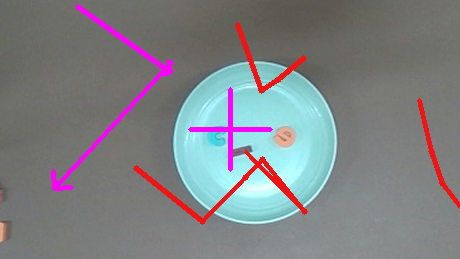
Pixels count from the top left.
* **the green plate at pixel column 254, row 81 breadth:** 0.198 m
